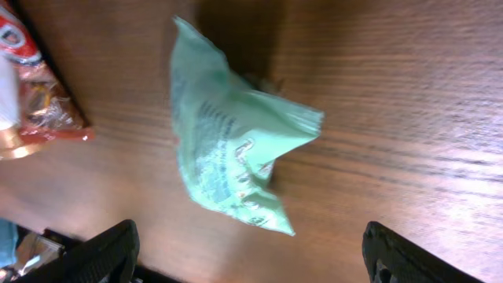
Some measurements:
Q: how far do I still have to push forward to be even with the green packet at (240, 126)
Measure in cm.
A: The green packet at (240, 126) lies ahead of the gripper tips, along the gripper axis, by 1.2 cm.
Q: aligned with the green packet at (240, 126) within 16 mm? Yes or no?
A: No.
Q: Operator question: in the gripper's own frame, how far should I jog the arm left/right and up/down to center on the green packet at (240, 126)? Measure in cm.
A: The sideways and vertical offset from the gripper's axis to the green packet at (240, 126) is 0.3 cm to the left and 3.8 cm up.
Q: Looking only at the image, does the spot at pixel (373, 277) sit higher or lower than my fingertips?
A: In the image, the spot at pixel (373, 277) appears lower than the fingertips.
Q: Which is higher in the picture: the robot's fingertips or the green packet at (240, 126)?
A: The green packet at (240, 126) is higher in the picture.
